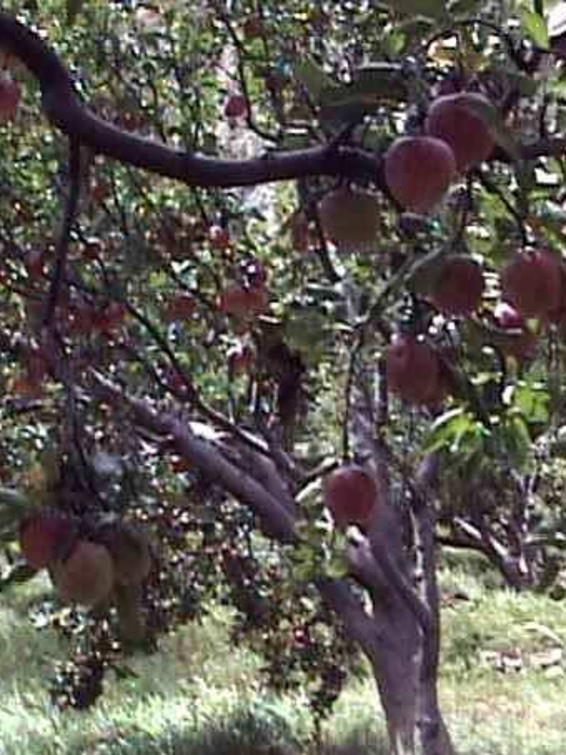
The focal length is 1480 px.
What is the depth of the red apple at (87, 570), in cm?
103.8
